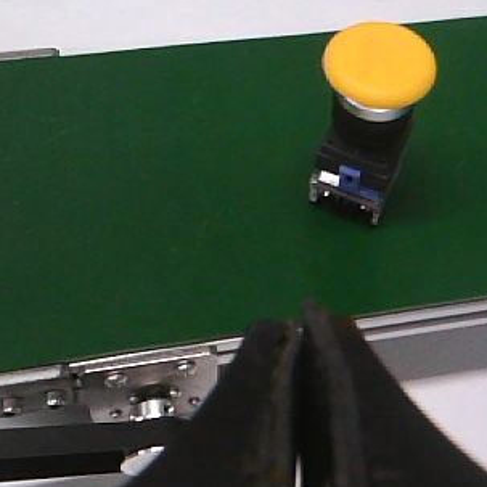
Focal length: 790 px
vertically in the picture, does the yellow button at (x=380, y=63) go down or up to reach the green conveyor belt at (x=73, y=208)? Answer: down
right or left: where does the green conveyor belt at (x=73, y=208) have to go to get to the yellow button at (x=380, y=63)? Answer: right
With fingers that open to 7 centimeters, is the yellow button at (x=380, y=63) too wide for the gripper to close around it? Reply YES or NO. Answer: NO
